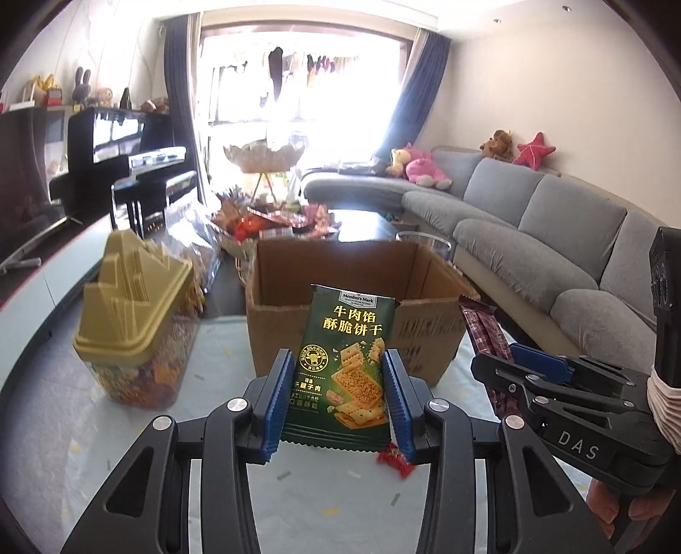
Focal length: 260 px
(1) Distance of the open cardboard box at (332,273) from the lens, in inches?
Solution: Roughly 14.2 inches
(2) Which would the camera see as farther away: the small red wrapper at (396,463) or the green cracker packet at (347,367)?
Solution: The small red wrapper
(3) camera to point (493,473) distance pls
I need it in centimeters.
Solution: Roughly 5.4 centimeters
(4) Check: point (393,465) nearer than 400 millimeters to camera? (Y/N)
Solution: Y
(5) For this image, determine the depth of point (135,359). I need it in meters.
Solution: Roughly 0.199 meters
